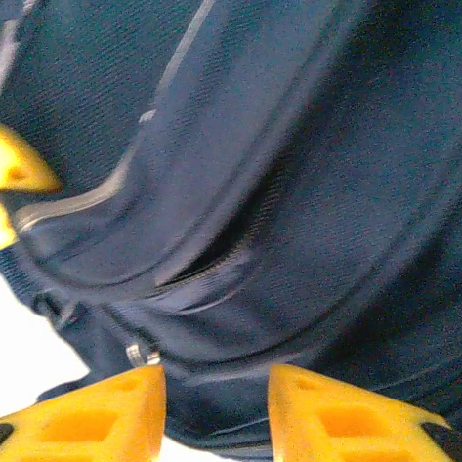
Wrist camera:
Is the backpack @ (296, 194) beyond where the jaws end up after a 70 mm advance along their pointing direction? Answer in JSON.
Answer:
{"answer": false}
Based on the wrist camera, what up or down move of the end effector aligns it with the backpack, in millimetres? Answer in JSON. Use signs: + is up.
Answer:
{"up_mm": 36}
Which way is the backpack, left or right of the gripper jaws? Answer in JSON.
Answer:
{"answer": "right"}
